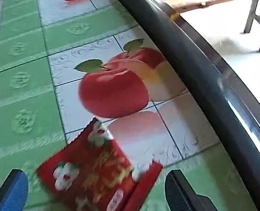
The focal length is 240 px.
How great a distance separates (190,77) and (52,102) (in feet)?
0.360

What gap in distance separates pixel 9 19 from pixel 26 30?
5.3 centimetres

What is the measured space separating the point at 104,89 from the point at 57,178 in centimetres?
7.9

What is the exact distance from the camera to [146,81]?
18.8 centimetres

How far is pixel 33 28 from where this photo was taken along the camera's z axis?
252mm

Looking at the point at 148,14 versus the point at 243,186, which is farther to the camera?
the point at 148,14

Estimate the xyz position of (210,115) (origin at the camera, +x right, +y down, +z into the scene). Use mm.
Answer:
(57, 7, 161)

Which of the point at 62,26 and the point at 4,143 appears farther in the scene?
the point at 62,26

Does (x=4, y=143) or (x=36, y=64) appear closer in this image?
(x=4, y=143)

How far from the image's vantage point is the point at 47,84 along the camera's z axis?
192mm

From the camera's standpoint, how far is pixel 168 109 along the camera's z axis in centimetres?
17.0

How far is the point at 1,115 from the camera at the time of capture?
173mm

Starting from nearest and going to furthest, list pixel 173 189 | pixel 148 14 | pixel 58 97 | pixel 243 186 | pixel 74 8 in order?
1. pixel 173 189
2. pixel 243 186
3. pixel 58 97
4. pixel 148 14
5. pixel 74 8

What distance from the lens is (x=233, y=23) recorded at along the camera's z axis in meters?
1.543

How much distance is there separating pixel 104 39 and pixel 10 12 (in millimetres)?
172

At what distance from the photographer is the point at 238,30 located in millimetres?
1487

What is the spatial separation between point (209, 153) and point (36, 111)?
0.425 feet

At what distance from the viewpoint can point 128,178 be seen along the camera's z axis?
116 millimetres

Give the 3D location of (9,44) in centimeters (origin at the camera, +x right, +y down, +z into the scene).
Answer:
(-13.3, -7.0, 23.6)

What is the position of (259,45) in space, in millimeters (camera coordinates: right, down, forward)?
(884, -399, 1388)

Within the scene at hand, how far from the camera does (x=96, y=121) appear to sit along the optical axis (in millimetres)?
150

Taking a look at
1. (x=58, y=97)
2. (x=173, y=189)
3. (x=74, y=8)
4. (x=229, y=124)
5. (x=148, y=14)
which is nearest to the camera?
(x=173, y=189)

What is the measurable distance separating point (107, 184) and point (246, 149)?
92mm
